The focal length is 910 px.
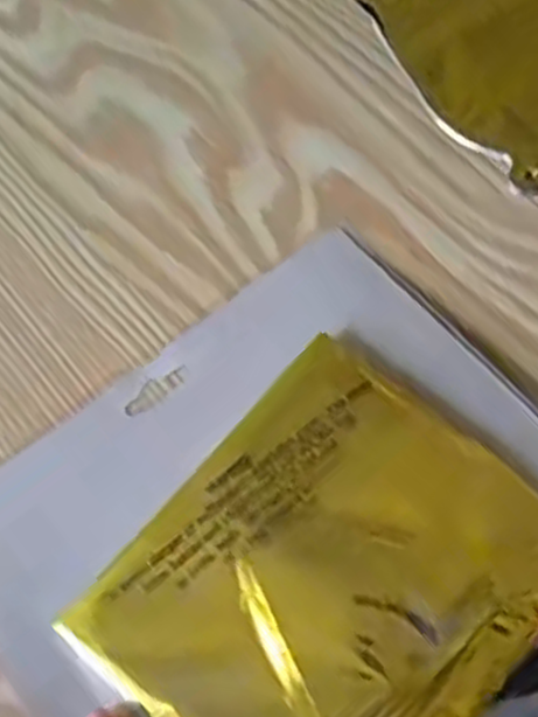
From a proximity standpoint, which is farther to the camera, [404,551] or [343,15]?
[343,15]

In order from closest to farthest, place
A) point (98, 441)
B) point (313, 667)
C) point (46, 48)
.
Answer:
point (313, 667)
point (98, 441)
point (46, 48)

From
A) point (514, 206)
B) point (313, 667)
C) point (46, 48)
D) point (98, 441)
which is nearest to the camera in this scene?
point (313, 667)

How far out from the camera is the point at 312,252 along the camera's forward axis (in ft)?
1.161

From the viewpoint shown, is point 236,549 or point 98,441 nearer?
point 236,549

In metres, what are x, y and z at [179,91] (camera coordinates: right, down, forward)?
(-0.039, -0.115, 0.393)

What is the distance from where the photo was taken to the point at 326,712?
27.3 centimetres

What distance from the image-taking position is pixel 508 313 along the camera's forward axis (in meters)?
0.346

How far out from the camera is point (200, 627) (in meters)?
0.288

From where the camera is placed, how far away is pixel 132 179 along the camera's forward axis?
0.376 m

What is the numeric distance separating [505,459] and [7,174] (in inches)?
9.08

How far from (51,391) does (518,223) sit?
0.638ft

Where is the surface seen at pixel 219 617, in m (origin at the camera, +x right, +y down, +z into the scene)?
(-0.016, 0.082, 0.288)

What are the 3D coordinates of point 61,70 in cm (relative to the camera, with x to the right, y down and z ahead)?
(-9.1, -12.7, 40.0)

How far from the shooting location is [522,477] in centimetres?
30.6

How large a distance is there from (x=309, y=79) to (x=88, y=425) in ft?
0.590

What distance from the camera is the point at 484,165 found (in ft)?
1.228

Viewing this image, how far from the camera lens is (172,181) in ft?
1.228

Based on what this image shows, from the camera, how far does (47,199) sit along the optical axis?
37.4 centimetres

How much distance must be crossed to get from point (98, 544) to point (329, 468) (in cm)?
8.4

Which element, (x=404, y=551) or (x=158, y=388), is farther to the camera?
(x=158, y=388)

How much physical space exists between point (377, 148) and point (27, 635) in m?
0.235

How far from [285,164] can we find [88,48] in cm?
10.7
